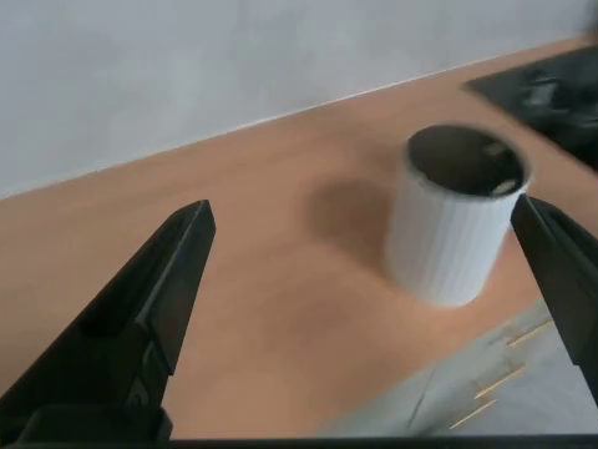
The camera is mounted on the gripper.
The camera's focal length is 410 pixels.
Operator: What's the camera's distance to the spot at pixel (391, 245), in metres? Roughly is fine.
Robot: Around 0.52 m.
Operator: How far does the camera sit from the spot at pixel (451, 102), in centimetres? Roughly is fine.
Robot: Somewhere near 89 cm.
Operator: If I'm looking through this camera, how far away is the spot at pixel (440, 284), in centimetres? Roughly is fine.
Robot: Around 49 cm.
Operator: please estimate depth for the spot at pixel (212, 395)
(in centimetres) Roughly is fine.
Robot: Depth: 48 cm.
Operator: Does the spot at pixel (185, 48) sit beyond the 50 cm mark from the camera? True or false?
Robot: True
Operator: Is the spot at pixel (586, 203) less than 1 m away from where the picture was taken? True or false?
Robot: True
